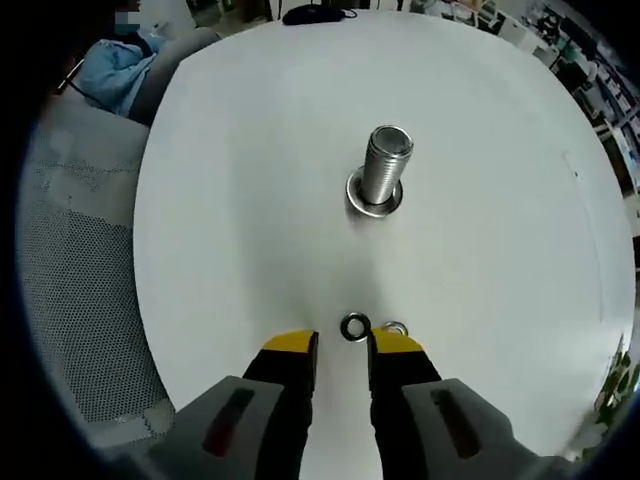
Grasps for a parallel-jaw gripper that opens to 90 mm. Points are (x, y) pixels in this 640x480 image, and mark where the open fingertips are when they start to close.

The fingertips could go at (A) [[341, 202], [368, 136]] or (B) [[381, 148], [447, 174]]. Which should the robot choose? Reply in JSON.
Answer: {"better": "A", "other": "slips"}

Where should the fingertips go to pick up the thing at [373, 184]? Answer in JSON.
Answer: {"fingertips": [[343, 163], [416, 189]]}

